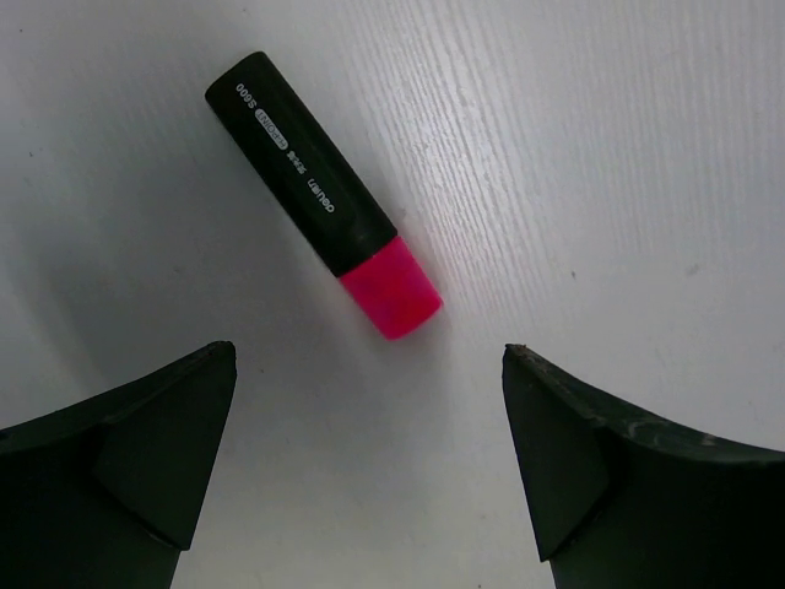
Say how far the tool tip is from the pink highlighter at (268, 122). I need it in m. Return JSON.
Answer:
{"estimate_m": 0.079}
